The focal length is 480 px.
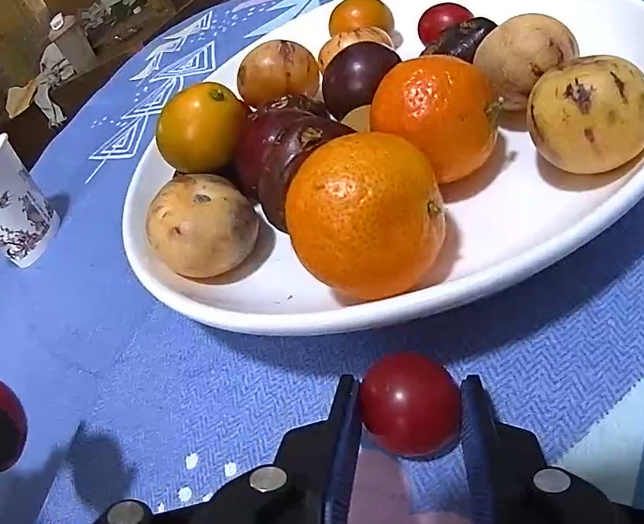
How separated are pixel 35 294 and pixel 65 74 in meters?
1.18

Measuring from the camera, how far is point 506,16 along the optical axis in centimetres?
22.6

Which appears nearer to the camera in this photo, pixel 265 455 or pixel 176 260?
pixel 265 455

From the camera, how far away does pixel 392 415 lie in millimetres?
111

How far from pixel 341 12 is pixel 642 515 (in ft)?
0.89

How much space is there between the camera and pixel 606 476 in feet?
0.31

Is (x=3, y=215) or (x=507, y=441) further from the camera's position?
(x=3, y=215)

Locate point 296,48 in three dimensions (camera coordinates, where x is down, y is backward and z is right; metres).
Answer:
(-0.107, -0.225, -0.016)

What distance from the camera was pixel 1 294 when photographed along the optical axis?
0.32m

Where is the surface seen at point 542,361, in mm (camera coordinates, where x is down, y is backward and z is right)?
(28, -122, 62)

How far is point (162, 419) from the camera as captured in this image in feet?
0.56

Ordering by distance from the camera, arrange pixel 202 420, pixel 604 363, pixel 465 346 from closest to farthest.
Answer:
pixel 604 363 < pixel 465 346 < pixel 202 420

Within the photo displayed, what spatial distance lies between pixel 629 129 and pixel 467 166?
0.181 feet

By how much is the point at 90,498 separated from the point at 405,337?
144 millimetres

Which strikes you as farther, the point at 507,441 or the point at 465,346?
the point at 465,346

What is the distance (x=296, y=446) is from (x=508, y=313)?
0.08m

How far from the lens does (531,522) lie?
0.219 feet

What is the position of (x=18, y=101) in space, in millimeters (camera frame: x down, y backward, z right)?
(-541, -1348, -1086)

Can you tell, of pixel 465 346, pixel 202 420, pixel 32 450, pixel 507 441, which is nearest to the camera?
pixel 507 441

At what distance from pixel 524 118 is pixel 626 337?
9.9 cm

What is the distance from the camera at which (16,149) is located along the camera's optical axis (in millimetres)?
1467

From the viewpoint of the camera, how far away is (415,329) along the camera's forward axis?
5.80 inches

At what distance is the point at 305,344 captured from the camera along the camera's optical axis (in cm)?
16.4
